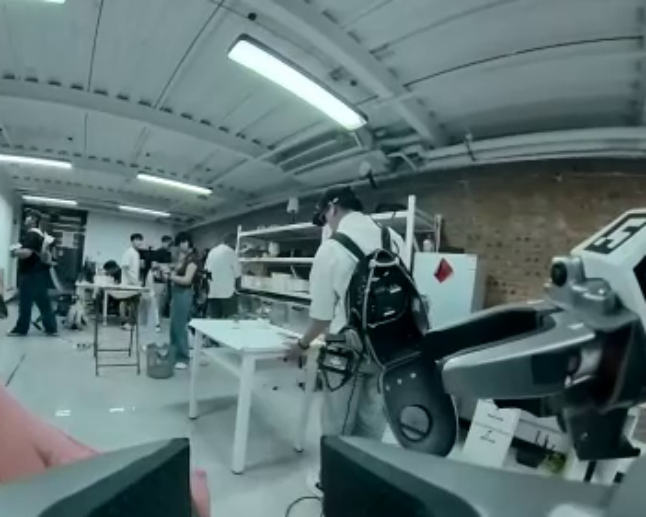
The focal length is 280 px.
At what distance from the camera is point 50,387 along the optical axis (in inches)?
59.16

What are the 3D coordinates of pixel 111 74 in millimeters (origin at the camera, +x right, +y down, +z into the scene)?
(-1860, -1874, 1968)

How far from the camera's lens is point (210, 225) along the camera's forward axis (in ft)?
18.354

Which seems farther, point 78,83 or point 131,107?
point 131,107

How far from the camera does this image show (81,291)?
11.929ft

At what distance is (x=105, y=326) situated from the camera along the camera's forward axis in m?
3.687

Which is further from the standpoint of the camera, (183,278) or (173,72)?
(183,278)

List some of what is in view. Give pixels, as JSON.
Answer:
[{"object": "backpack", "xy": [385, 302]}]

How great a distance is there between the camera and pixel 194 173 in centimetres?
463.0

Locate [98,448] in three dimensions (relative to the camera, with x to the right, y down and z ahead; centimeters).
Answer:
(-133.3, 114.4, 108.1)

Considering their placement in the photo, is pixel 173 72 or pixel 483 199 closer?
pixel 173 72

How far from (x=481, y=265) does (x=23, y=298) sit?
546.2cm

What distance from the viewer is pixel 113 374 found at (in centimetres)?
213.6

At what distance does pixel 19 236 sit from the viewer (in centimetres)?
379.7

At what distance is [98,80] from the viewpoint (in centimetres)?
197.7

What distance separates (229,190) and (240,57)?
12.829 feet

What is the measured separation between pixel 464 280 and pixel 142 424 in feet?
8.923

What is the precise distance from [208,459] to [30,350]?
290.8 cm
